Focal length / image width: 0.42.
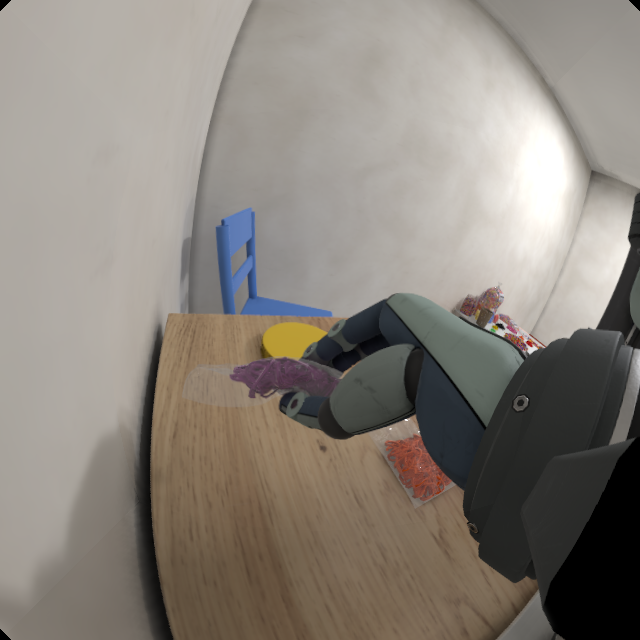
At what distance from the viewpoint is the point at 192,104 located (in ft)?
0.976

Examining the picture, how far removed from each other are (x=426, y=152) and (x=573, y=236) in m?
2.979

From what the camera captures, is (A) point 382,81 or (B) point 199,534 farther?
(A) point 382,81

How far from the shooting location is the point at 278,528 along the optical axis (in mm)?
150

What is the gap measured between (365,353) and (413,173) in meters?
1.363

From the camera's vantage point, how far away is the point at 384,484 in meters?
0.202

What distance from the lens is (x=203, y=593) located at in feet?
0.301

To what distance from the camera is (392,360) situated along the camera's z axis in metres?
0.080

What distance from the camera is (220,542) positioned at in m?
0.129

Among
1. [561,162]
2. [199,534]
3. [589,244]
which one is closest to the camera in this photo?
[199,534]

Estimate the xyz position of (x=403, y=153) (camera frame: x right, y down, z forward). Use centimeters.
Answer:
(41.2, -82.1, 110.3)

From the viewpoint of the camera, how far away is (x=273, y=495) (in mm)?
174

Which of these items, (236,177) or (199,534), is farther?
(236,177)

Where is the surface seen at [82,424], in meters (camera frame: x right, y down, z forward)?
(-0.111, 0.049, 0.084)

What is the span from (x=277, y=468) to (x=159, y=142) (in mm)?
319

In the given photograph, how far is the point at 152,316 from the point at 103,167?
0.756ft

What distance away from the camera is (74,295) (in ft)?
0.277

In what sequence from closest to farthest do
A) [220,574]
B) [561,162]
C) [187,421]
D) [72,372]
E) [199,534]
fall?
[72,372]
[220,574]
[199,534]
[187,421]
[561,162]

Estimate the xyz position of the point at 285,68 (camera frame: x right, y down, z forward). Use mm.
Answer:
(-137, -1002, 728)

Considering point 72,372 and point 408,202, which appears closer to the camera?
point 72,372

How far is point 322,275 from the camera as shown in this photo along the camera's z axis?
4.339 ft

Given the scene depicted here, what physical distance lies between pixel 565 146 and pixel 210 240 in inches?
126.67

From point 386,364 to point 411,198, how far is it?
1423mm
